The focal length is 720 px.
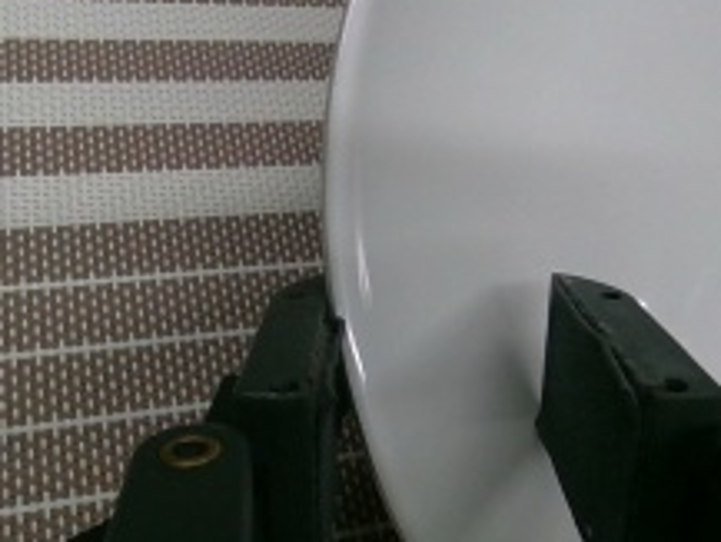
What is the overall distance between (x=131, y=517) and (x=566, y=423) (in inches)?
2.12

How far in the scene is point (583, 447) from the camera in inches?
3.33

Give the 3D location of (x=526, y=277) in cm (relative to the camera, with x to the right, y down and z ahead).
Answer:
(2.5, 0.1, 10.7)

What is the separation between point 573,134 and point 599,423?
5.5 cm

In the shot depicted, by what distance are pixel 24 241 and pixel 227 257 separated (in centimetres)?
3.6

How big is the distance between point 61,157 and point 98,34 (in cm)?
3.3

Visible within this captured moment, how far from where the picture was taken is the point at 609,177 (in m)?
0.12

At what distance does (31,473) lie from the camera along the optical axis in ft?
0.38

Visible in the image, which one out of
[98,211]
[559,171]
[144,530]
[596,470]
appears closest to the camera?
[144,530]

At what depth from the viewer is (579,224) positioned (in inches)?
4.55

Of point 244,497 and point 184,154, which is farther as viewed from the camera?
point 184,154

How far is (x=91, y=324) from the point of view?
0.13 meters

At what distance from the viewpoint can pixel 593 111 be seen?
0.396ft

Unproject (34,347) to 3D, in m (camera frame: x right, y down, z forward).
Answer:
(-0.056, 0.013, 0.125)

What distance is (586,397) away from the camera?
0.276ft

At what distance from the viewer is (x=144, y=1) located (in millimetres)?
166

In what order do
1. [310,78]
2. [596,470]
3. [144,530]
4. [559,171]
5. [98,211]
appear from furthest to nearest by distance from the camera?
1. [310,78]
2. [98,211]
3. [559,171]
4. [596,470]
5. [144,530]

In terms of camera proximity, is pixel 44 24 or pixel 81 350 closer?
pixel 81 350

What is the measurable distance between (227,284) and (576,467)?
76 mm

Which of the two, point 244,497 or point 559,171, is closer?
point 244,497

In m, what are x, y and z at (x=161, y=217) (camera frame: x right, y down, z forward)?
(-0.038, -0.010, 0.142)

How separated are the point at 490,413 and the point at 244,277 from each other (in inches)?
2.41

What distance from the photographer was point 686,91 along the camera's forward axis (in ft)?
0.43
